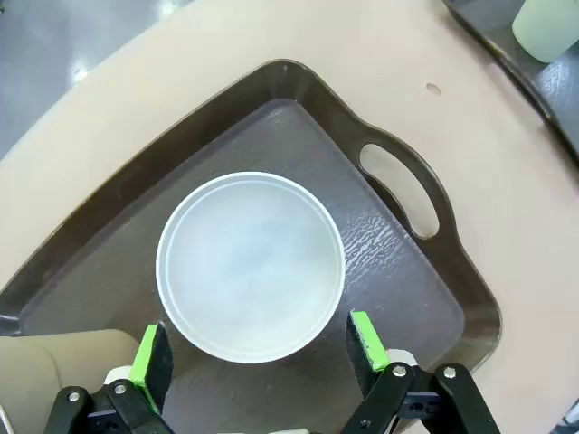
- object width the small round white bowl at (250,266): 0.12 m.
